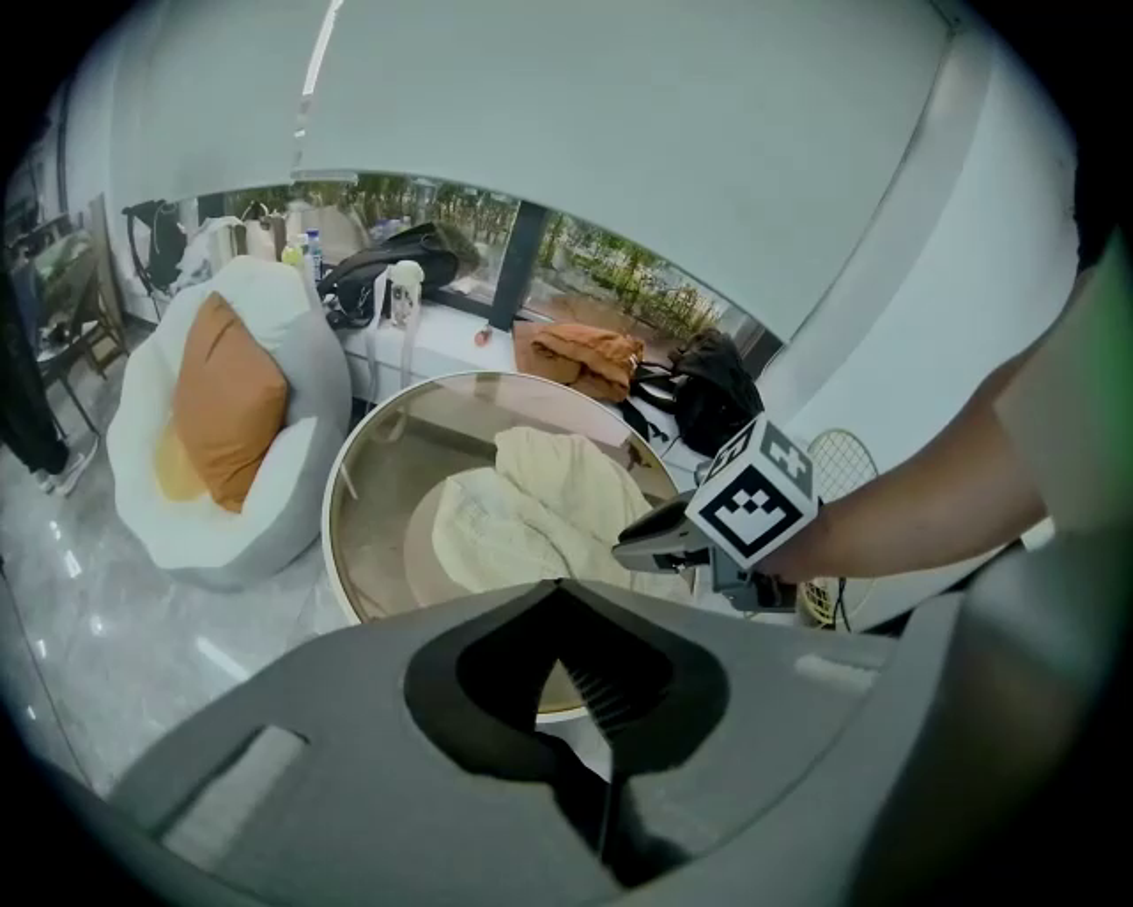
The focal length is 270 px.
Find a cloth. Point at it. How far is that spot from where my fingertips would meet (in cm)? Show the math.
Where the fingertips would meet: at (578, 571), depth ≈ 11.0 cm
Cloth: at (592, 360), depth ≈ 70.5 cm
Ahead = object depth - fingertip depth = 70.5 - 11.0 = 59.5 cm
Right of the fingertips ≈ 7.9 cm
Down from the fingertips ≈ -29.4 cm
Straight-line distance = sqrt(ahead^2 + right^2 + down^2) = sqrt(59.5^2 + 7.9^2 + (-29.4)^2) = 66.8 cm
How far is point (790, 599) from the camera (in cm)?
18.2
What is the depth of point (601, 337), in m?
0.75
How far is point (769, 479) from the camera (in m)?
0.15
